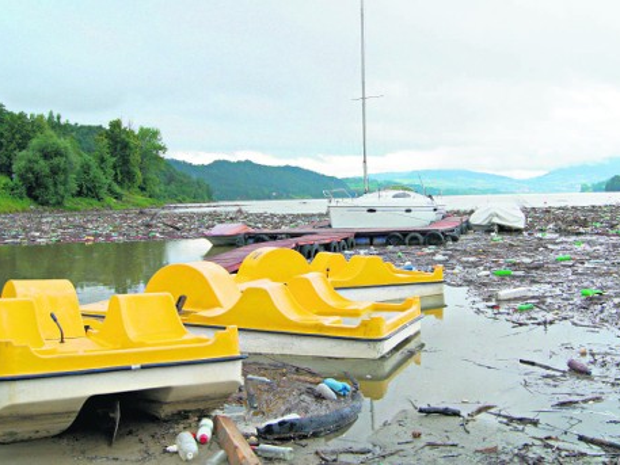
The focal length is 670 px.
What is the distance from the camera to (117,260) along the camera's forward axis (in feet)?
66.6

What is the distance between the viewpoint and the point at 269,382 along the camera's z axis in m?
6.42

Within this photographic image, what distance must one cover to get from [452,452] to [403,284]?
705 centimetres

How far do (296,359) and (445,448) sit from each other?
2.97m

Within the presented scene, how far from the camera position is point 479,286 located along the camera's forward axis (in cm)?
1319

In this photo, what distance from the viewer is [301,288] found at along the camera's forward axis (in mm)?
8879

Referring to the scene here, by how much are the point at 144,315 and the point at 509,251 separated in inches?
640

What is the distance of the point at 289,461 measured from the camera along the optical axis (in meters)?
4.67

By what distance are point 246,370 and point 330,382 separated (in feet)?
3.67

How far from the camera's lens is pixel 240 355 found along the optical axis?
5382 mm

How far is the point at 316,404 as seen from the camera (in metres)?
5.80

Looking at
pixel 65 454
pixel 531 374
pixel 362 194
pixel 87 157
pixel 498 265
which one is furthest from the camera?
pixel 87 157

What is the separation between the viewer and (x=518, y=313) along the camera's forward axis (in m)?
10.1

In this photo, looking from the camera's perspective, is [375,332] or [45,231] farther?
[45,231]

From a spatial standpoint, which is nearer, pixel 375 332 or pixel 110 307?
pixel 110 307

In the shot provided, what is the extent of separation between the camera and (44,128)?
79.3m

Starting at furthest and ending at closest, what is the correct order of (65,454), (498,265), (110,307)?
1. (498,265)
2. (110,307)
3. (65,454)

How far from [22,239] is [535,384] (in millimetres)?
26830

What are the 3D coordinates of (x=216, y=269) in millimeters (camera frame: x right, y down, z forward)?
(-1195, 471, 8665)

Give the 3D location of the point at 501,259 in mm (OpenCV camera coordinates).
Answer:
(5178, 735, 17749)

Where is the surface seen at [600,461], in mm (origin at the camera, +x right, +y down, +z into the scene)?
(1999, 1581, 4471)

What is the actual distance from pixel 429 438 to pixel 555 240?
2096cm
